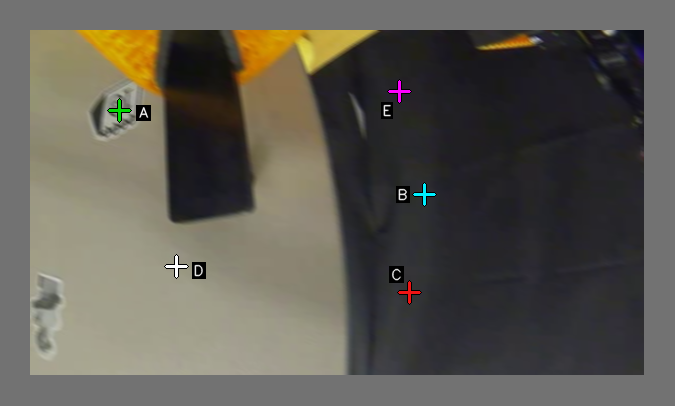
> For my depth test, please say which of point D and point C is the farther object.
point C
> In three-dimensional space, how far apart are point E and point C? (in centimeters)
63.0
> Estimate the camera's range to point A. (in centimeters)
15.2
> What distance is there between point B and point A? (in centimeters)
85.5
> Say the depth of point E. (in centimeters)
96.4
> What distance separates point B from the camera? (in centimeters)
93.0
